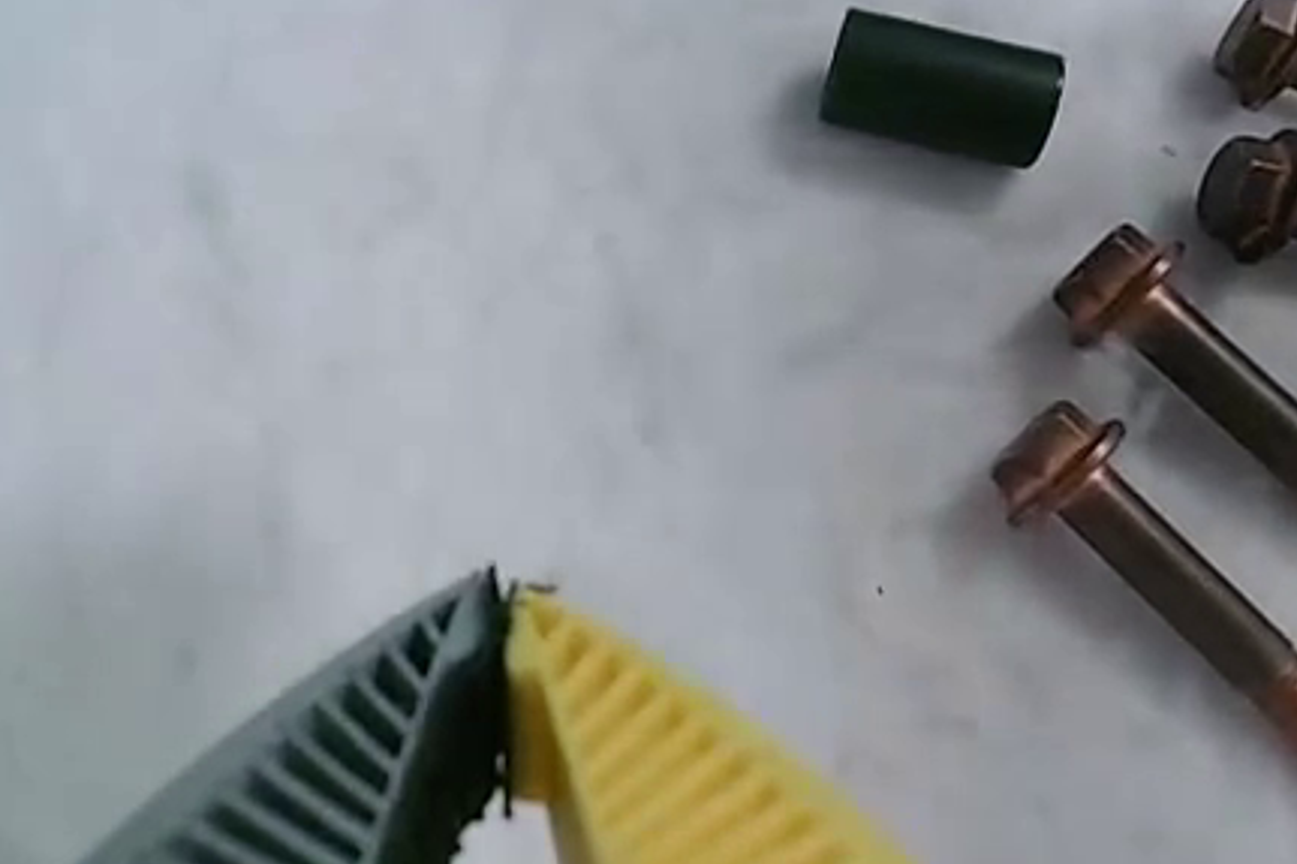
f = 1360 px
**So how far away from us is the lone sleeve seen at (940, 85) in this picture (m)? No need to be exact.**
0.19

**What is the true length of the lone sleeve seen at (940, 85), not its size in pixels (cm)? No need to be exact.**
3

